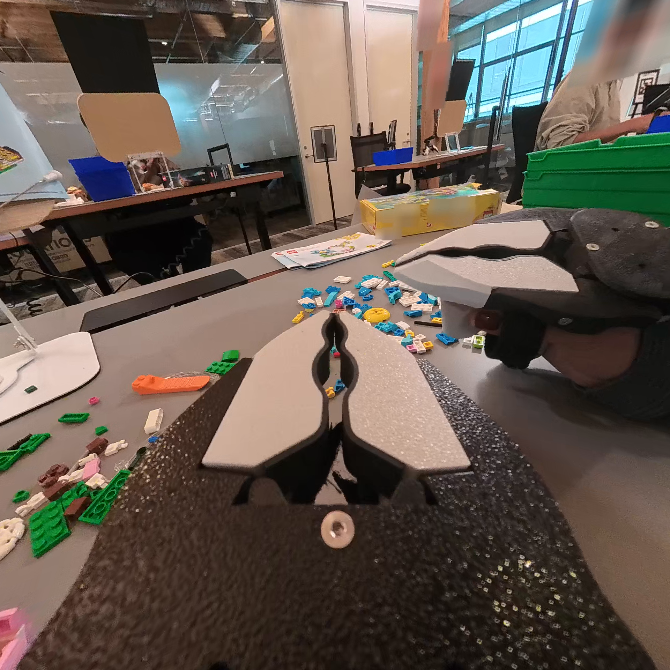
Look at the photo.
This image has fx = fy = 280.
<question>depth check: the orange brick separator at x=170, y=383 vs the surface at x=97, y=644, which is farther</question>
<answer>The orange brick separator at x=170, y=383.</answer>
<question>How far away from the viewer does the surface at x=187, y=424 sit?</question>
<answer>2.9 inches.</answer>
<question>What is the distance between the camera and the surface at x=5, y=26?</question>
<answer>89.6 inches.</answer>
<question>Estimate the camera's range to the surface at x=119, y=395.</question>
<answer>10.8 inches.</answer>
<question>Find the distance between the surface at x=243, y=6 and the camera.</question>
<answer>116.6 inches.</answer>
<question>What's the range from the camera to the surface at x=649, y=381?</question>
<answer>6.4 inches.</answer>
